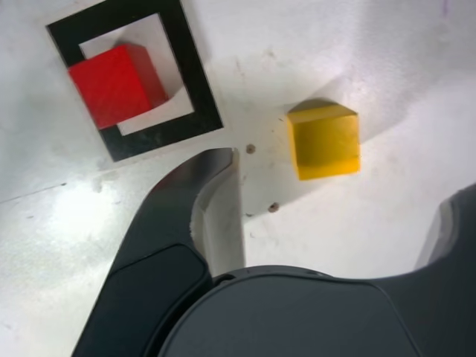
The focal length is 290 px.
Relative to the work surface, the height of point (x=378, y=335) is 18.3 centimetres.
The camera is 21.9 centimetres above the work surface.
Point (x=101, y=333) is 17.9 centimetres above the work surface.
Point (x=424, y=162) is 0.0 centimetres above the work surface.
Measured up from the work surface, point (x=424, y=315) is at 17.9 centimetres.
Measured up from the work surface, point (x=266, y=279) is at 17.1 centimetres.
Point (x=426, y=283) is 17.2 centimetres above the work surface.
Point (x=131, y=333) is 18.0 centimetres above the work surface.
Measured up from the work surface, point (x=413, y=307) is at 17.7 centimetres.
